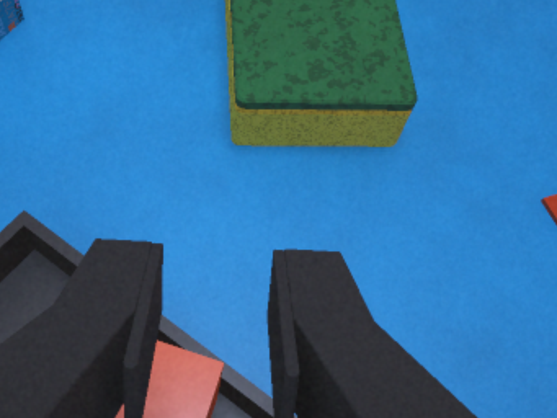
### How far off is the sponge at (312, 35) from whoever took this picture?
26.7 cm

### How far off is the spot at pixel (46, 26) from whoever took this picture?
29.3 cm

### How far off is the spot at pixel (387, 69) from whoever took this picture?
26.3 cm

